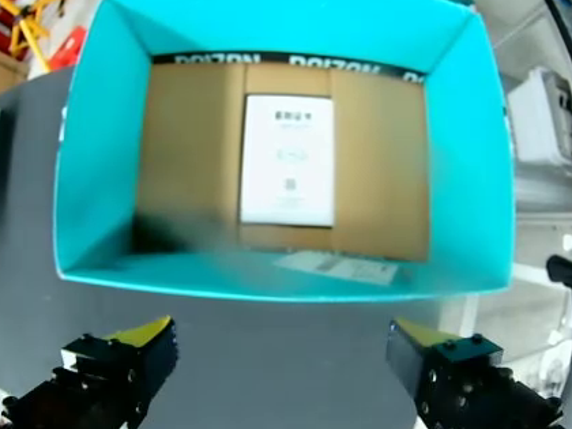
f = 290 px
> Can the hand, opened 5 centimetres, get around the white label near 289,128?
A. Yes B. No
B
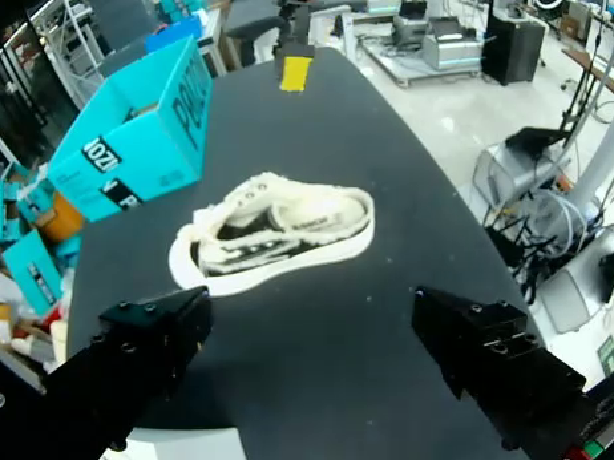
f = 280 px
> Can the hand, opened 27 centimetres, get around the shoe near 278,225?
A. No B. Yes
B
